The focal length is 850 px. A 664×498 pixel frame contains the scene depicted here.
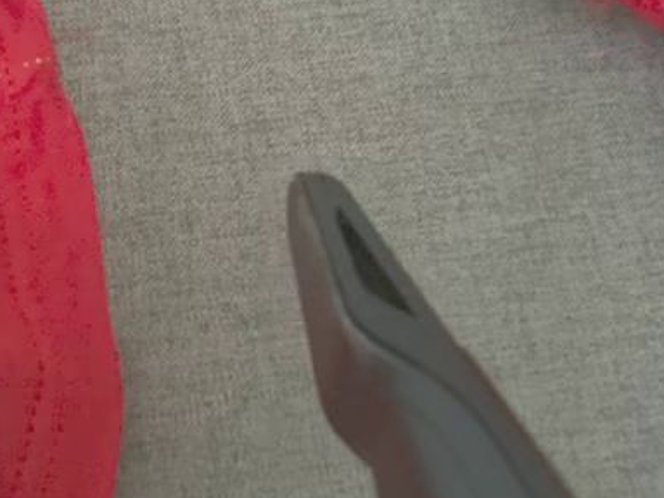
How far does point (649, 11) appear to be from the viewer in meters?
0.164

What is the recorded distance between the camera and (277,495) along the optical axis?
5.94 inches

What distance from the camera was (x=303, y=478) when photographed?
0.499 feet

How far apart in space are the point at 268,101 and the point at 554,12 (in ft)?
0.203

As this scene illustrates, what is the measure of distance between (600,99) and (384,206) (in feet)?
0.161

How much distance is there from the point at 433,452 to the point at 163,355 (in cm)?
8.3

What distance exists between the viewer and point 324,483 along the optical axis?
153 mm

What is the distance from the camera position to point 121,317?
0.492 ft

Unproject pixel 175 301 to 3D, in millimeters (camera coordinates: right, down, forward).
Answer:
(-28, 10, 153)

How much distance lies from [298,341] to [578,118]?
0.071 meters

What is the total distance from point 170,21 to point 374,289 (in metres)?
0.092

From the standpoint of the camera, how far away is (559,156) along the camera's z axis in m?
0.173

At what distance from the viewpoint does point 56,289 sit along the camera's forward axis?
14.1 centimetres

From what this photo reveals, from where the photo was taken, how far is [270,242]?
0.159 m

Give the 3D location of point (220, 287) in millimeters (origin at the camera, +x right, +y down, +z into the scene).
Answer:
(-20, 7, 155)

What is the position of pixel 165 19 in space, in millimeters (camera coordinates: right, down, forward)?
(-33, -46, 164)

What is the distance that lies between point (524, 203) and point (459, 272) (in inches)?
0.75

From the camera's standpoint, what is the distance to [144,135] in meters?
0.158
